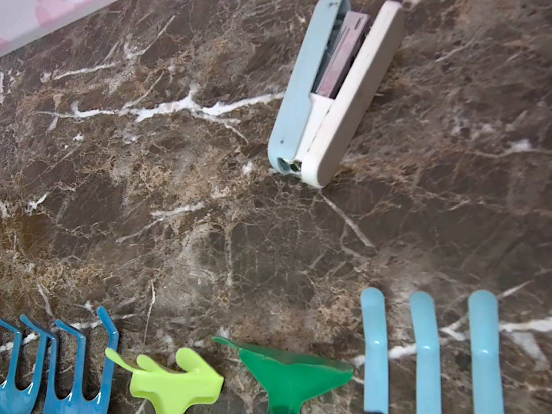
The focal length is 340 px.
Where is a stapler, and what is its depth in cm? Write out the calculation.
Position in the image: (344, 58)
Edge pixels: (293, 69), (371, 100)
Size in the image = √((371 - 293)² + (100 - 69)²) = 84 px
True size ≈ 4.9 cm
Depth = focal length · true size / size in the image = 340 · 4.9 / 84 = 19.8 cm
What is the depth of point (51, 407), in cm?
25.9
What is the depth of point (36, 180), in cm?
32.1
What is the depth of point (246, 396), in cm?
21.2
